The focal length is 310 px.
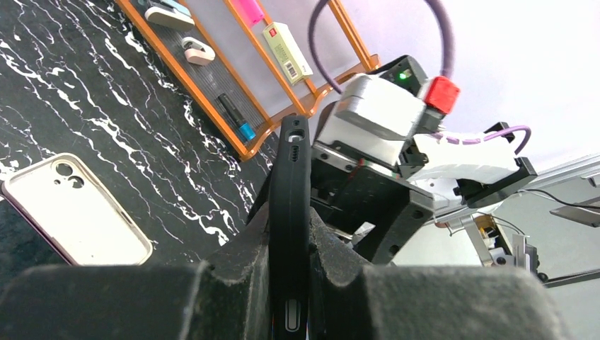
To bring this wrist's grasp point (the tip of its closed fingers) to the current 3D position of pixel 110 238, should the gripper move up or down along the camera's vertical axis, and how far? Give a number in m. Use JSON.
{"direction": "down", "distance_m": 0.056}

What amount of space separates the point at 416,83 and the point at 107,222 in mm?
351

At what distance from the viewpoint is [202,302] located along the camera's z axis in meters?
0.032

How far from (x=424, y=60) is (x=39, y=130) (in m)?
0.692

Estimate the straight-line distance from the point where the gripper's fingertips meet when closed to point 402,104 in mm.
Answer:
88

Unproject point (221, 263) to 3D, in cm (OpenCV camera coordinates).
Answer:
(-1.9, 2.3, 7.8)

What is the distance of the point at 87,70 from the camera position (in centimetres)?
41.0

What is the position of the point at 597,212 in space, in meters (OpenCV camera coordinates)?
(0.617, 0.080, 0.615)

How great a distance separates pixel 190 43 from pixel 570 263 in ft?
10.476

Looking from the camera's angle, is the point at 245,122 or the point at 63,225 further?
the point at 245,122

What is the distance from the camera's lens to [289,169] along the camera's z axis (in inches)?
4.02

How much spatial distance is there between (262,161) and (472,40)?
0.510m

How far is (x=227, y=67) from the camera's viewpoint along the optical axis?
0.686 metres

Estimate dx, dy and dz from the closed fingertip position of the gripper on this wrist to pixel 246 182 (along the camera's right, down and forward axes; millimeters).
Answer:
(-92, 1, 456)

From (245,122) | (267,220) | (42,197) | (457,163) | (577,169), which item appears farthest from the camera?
(577,169)

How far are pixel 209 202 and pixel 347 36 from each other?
0.365 m

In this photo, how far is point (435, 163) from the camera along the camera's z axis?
36.6 cm

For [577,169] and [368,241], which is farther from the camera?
[577,169]

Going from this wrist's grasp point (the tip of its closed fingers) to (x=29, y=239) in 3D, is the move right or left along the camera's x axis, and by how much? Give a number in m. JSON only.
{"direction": "left", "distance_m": 0.244}

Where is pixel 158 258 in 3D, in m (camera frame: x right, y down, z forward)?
(-0.172, 0.108, 0.386)

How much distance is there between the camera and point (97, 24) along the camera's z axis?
45.7 centimetres

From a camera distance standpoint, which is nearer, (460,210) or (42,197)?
(42,197)

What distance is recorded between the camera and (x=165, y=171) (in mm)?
452

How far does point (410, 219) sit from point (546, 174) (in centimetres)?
73.0

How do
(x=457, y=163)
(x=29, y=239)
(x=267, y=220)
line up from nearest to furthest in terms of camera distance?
(x=267, y=220) → (x=29, y=239) → (x=457, y=163)

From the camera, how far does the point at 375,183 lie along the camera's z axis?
0.219 m

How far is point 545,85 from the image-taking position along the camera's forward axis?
0.643 m
